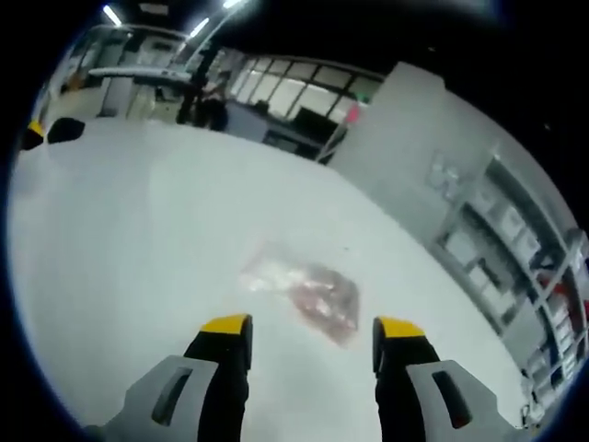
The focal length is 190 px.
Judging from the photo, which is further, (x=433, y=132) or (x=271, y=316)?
(x=433, y=132)

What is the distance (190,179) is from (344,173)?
264.9 centimetres

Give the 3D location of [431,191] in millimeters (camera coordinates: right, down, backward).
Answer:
(1582, -478, -2098)

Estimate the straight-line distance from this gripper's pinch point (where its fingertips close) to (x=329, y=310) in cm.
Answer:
4.7

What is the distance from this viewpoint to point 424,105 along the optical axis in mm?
1911

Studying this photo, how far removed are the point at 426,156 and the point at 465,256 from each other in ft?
4.410

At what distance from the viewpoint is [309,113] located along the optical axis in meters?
2.530

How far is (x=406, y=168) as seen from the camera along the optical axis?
2.241 meters

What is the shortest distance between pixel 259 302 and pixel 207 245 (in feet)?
0.243

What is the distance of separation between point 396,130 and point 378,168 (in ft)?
2.037

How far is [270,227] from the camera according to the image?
25.3 cm

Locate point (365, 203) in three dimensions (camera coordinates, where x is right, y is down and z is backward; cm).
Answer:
(22.8, -9.9, -73.3)

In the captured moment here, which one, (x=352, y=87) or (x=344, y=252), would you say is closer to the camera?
(x=344, y=252)

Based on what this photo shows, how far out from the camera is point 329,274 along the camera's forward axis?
21.0 centimetres

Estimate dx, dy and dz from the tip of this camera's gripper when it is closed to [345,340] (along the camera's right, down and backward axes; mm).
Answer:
(26, 54, -38)

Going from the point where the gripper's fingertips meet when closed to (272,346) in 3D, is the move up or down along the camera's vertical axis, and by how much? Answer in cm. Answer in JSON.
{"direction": "down", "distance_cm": 3.4}

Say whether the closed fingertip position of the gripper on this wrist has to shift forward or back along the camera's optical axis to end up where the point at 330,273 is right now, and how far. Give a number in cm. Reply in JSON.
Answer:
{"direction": "forward", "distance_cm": 8.4}

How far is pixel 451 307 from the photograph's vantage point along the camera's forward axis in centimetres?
40.1

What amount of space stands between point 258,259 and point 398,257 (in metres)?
0.384

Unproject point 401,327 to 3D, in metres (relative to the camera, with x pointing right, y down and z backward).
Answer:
(0.052, 0.054, -0.088)

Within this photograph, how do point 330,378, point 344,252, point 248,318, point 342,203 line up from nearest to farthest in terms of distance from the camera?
point 248,318 < point 330,378 < point 344,252 < point 342,203

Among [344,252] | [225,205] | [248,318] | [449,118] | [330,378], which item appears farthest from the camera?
[449,118]

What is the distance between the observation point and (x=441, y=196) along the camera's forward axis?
2.039 m

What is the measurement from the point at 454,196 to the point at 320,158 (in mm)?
1888

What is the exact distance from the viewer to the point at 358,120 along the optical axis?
2.423 metres

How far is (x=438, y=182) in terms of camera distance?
2037 mm

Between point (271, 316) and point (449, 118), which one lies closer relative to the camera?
point (271, 316)
